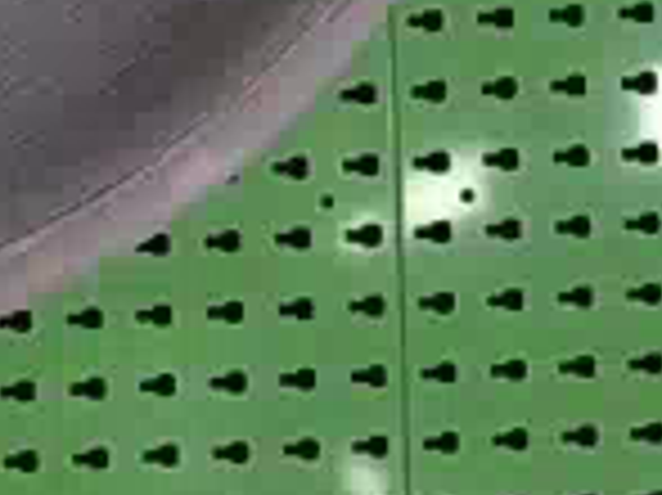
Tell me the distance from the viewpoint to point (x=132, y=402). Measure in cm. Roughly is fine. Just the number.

67

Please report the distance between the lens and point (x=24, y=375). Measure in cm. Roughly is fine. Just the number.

65

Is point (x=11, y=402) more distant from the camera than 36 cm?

yes

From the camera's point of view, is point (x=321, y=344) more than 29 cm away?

yes

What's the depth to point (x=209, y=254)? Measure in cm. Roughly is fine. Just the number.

69

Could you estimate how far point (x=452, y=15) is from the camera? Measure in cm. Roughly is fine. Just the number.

73

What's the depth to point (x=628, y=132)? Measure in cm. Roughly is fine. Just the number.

75

